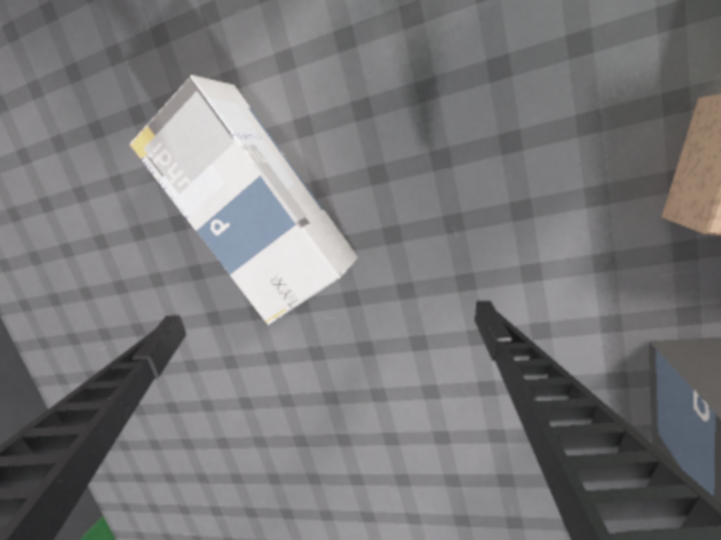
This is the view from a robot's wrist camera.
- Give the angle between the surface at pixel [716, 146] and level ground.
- Approx. 90°.
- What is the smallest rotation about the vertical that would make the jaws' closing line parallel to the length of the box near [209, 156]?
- Approx. 56°.
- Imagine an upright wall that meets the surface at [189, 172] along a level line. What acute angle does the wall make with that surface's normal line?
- Approx. 0°.
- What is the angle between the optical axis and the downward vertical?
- Approx. 26°.
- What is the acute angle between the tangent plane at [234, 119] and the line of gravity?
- Approx. 1°.
